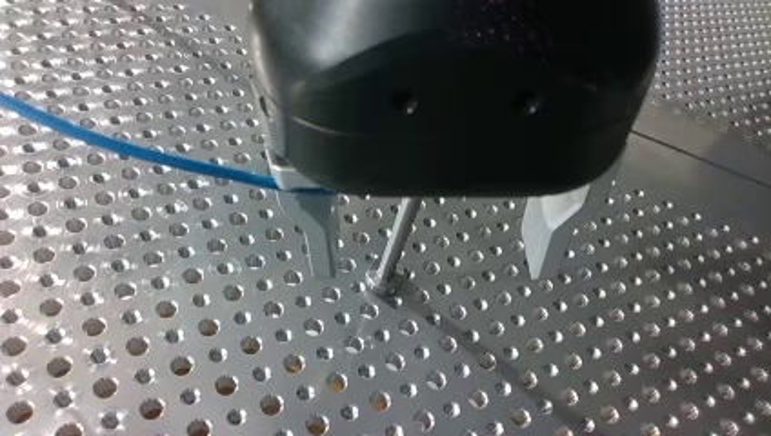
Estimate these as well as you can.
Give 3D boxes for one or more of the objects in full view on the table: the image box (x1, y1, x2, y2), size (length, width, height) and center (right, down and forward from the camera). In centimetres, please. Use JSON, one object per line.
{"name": "metal rod", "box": [369, 198, 420, 289], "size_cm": [0.9, 0.6, 5.9], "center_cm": [0.3, 1.4, 24.8]}

